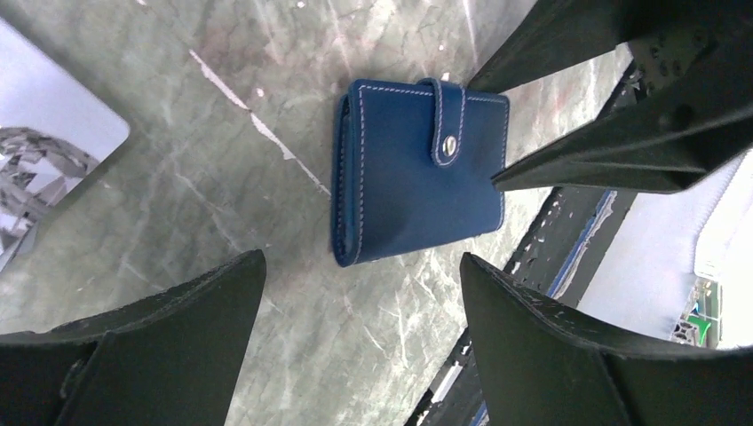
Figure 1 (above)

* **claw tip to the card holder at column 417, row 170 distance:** 51 mm
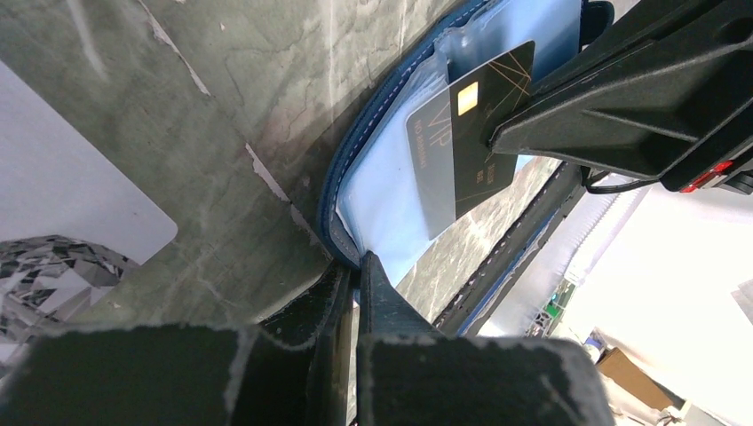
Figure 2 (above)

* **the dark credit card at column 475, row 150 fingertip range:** 65 mm
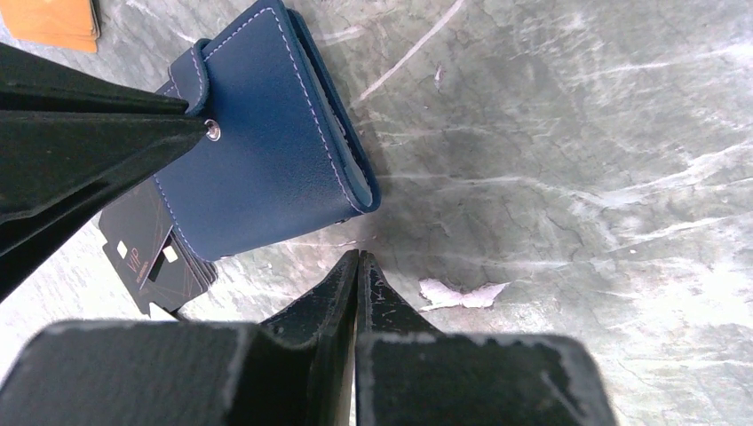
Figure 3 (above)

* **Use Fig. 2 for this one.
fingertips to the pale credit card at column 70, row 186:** 99 mm
